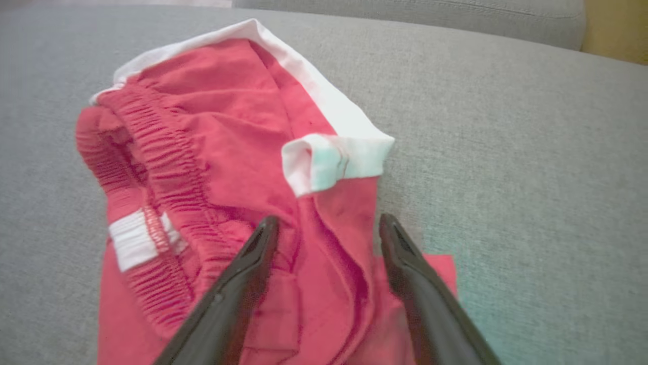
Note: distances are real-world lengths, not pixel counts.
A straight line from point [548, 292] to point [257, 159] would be 16 cm long.
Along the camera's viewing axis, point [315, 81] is 16 cm out.
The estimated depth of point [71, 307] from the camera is 13 cm.
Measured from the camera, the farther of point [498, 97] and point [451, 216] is point [498, 97].
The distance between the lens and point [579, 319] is 12 cm.
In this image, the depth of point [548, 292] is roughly 12 cm.
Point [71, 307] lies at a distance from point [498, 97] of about 30 cm.
